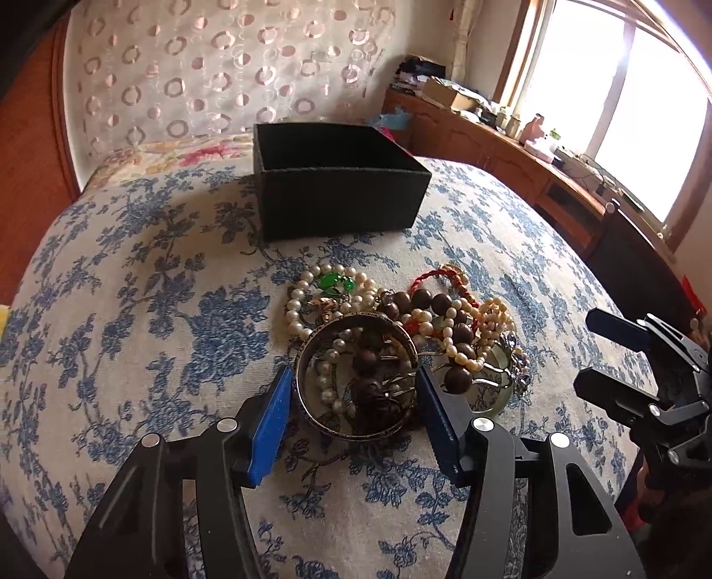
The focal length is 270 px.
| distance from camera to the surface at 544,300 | 8 in |
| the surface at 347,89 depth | 63 in |
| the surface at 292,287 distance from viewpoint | 7 in |
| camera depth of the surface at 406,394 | 5 in |
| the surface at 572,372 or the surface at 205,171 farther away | the surface at 205,171 |
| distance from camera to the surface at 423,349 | 6 in |
